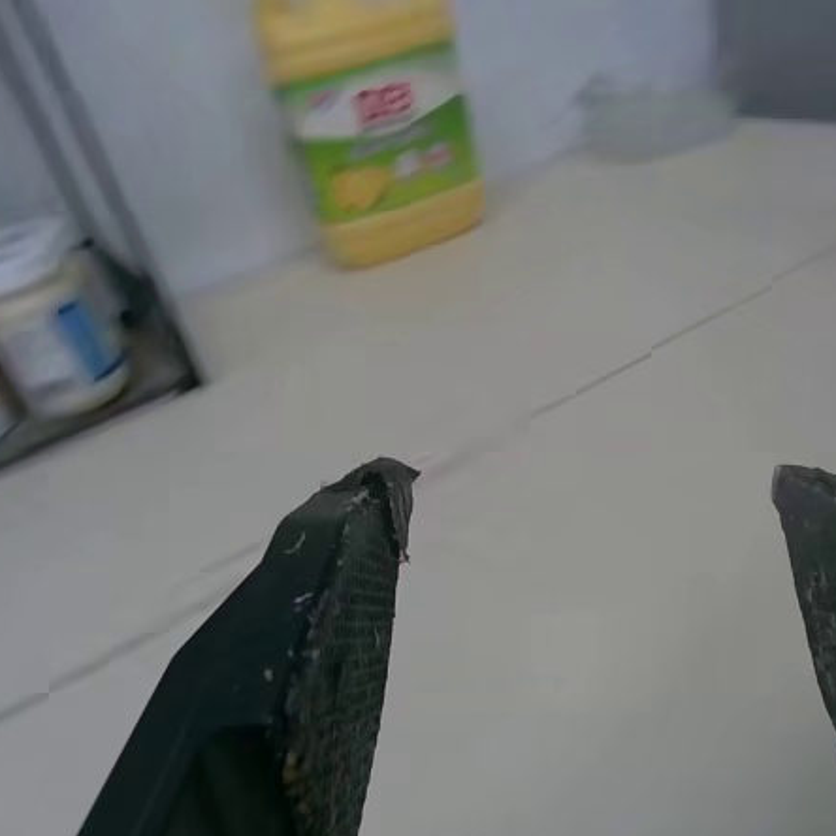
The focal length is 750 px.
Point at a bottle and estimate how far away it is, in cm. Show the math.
Location: (362, 63)
Edge pixels: (290, 122), (463, 91)
Apparent size = sqrt((463 - 290)**2 + (122 - 91)**2) = 176 px
Actual size ~ 13.2 cm
Depth = focal length * actual size / apparent size = 750 * 13.2 / 176 = 56.2 cm
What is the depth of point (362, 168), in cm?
54.9
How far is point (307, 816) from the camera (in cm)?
6.3
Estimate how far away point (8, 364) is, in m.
0.43
